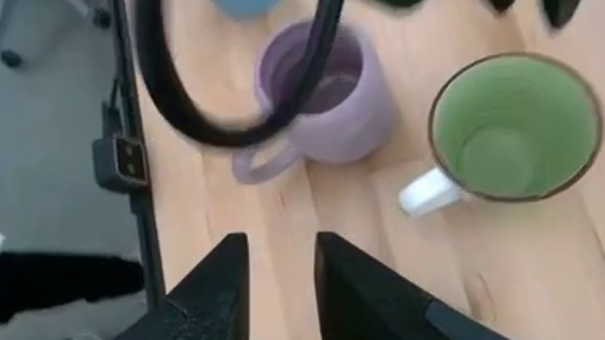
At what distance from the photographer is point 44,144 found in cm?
159.4

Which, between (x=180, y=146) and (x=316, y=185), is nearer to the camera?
(x=316, y=185)

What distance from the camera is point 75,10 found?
1691 mm

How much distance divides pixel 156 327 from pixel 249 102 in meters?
0.422

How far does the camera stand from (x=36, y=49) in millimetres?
1704

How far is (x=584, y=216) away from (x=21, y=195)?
1.613m

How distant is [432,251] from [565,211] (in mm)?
93

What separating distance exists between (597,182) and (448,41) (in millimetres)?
150

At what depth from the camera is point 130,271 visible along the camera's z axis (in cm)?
116.0

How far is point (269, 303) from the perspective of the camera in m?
0.431

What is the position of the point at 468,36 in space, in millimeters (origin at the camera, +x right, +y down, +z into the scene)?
(131, -107, 437)

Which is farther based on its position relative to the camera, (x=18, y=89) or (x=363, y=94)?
(x=18, y=89)

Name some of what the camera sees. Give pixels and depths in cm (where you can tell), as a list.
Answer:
- purple mug (324,96)
- white handle (423,195): 33.4 cm

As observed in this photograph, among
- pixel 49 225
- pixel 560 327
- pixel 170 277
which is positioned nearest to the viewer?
pixel 560 327

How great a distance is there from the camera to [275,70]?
38.1 centimetres

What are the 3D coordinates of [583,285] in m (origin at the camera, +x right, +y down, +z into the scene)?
(0.185, 0.077, 0.375)

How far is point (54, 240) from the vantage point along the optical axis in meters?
1.498

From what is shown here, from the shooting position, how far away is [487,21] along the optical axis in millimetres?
435
